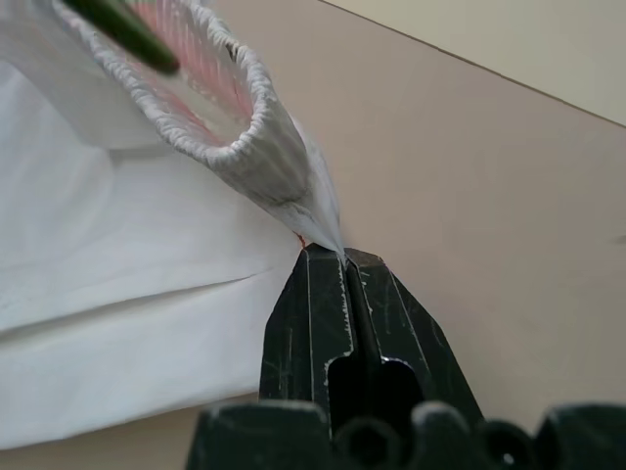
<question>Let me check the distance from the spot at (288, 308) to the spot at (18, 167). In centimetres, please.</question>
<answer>20.7 centimetres</answer>
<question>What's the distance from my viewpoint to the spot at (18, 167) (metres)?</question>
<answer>0.202 metres</answer>
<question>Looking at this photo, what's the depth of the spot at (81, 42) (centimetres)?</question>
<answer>8.1 centimetres</answer>
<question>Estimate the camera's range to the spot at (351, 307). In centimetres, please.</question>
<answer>6.6 centimetres</answer>
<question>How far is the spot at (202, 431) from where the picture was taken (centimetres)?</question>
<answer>4.6 centimetres</answer>
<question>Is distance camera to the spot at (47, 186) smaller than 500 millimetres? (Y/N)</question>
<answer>Y</answer>
